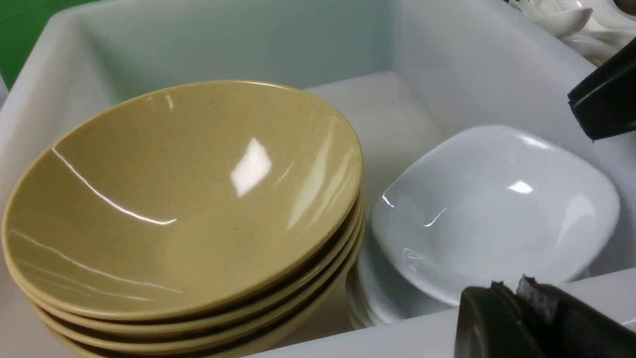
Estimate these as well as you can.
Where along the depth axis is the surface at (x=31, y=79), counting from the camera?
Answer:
18 inches
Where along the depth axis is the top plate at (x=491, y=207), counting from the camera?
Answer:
13 inches
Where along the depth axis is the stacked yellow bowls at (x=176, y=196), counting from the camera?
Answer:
16 inches
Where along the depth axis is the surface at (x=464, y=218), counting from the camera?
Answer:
13 inches
